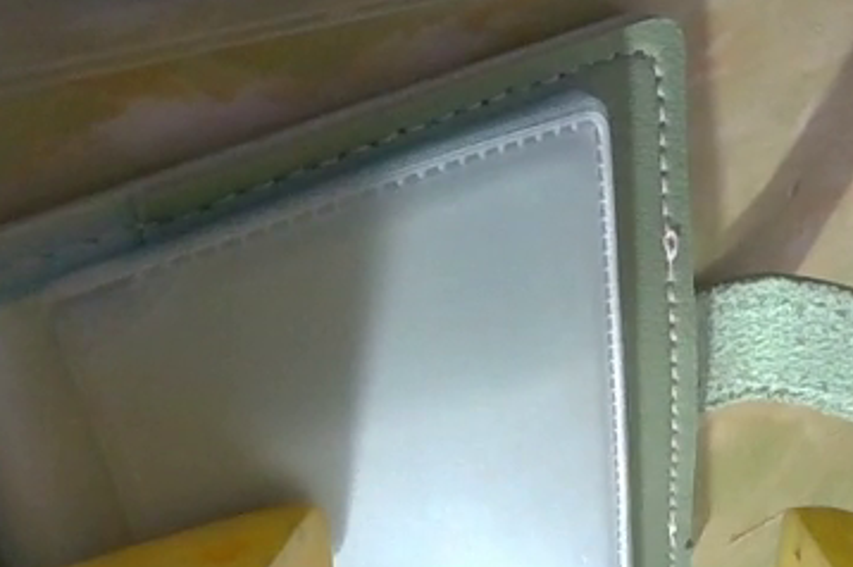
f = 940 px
The side offset from the fingertips to the card holder seen at (x=375, y=394) works out to 1.7 cm to the left.
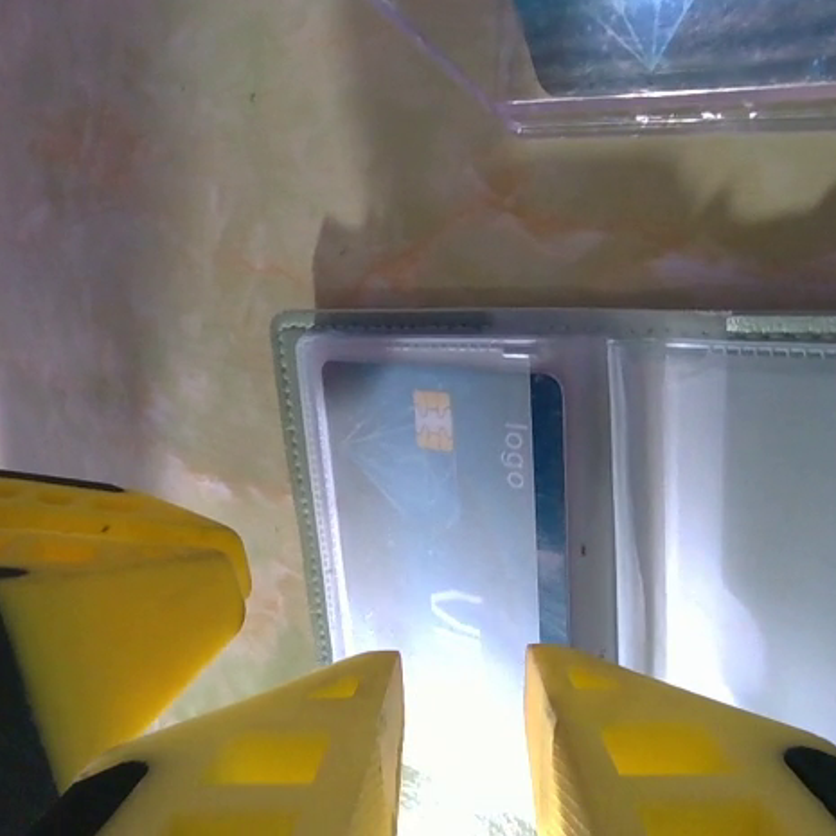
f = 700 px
The side offset from the fingertips to the grey-blue credit card seen at (x=437, y=498) works out to 0.4 cm to the left.
